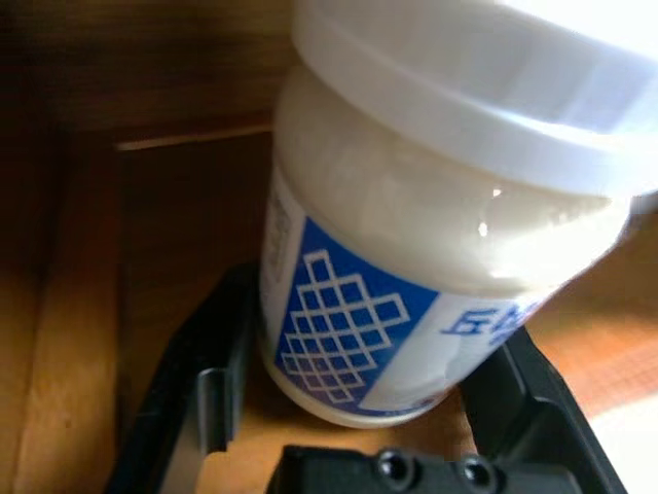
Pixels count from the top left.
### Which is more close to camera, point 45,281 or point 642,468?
Point 642,468 is the nearer one.

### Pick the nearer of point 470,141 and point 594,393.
Point 470,141, it seems.

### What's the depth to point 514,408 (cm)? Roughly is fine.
Roughly 7 centimeters.

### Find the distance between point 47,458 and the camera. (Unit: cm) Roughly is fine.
Looks like 9 centimeters.

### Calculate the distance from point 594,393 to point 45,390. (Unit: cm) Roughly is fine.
That's roughly 14 centimeters.

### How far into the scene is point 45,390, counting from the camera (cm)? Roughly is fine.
10 centimeters, roughly.

